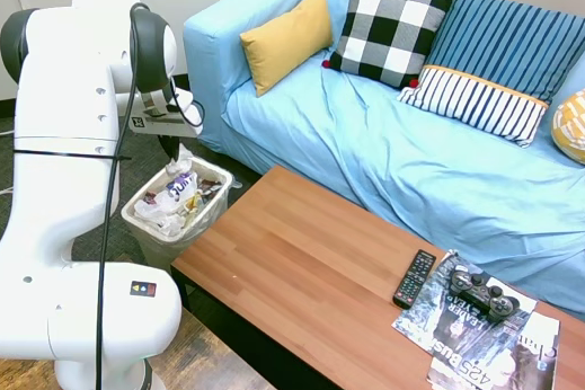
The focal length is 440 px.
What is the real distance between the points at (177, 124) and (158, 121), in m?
0.055
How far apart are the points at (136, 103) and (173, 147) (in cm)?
24.8
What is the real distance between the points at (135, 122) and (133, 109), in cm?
20.1
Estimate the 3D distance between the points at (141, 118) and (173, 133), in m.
0.091
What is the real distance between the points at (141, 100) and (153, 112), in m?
0.129
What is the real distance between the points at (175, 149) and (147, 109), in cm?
22.4
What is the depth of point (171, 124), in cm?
111.8
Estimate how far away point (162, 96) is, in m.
0.953
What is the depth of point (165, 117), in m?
1.113
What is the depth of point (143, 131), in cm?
116.8
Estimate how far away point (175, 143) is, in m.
1.176
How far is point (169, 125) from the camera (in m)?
1.123
